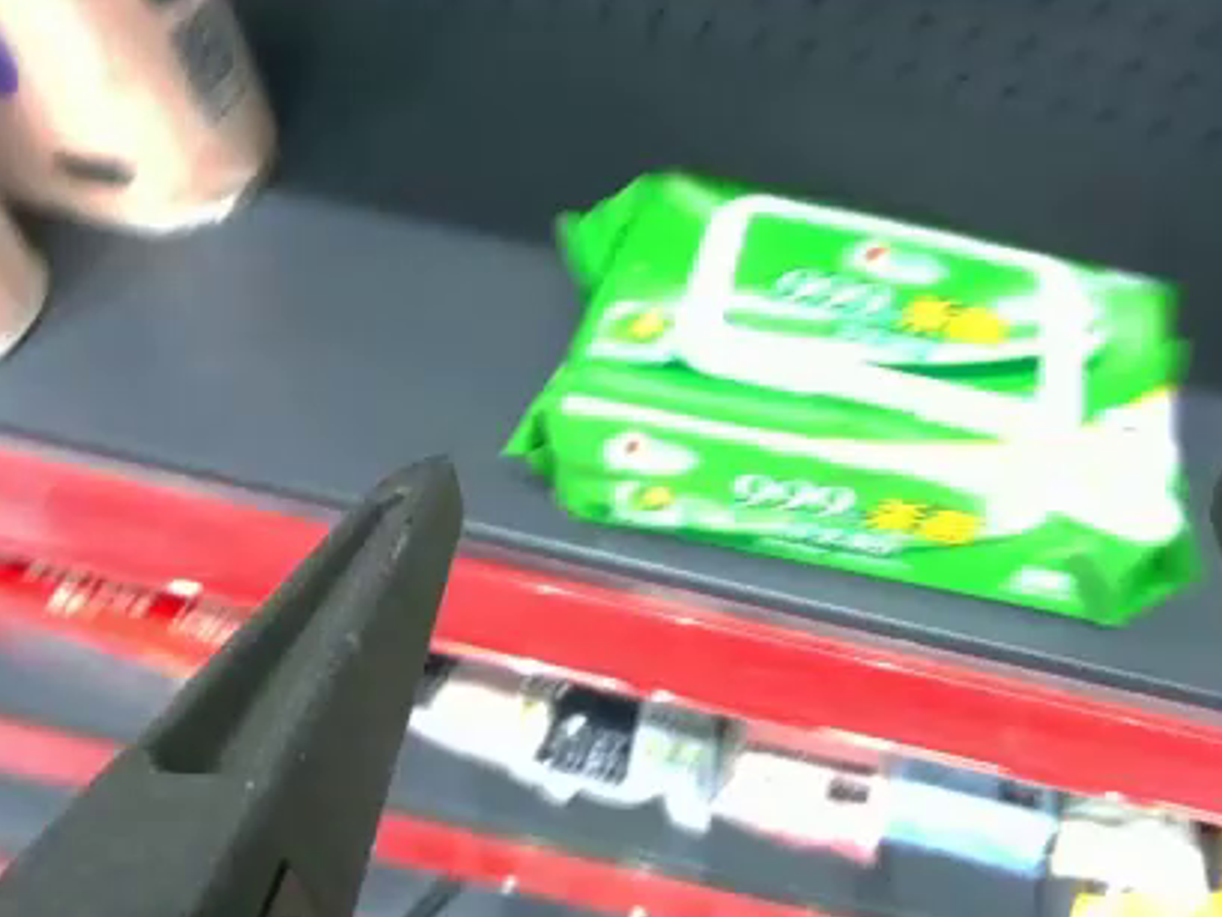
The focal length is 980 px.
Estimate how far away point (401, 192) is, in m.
0.40
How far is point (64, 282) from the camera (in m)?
0.35
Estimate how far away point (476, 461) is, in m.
0.33
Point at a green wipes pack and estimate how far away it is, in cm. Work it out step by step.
Location: (864, 389)
Endpoints: (574, 335), (1177, 457)
Apparent size = sqrt((1177 - 574)**2 + (457 - 335)**2) = 615 px
Actual size ~ 17.5 cm
Distance from the camera = focal length * actual size / apparent size = 980 * 17.5 / 615 = 27.9 cm
